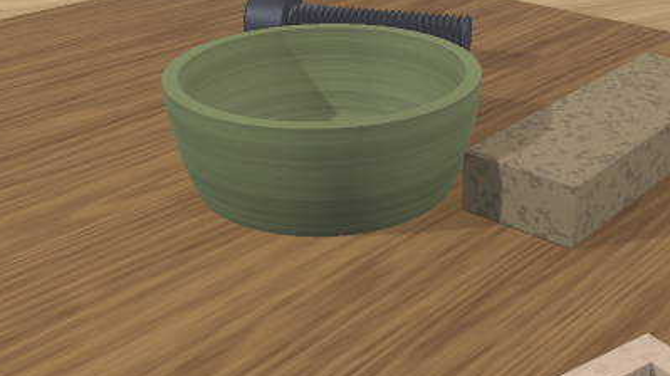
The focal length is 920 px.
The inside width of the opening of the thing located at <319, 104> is 8 cm.
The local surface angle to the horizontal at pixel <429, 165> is 78 deg.
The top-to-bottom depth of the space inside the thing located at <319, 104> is 3 cm.
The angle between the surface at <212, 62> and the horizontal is 86 deg.
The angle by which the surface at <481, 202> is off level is 90 deg.
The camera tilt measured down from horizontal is 26 deg.
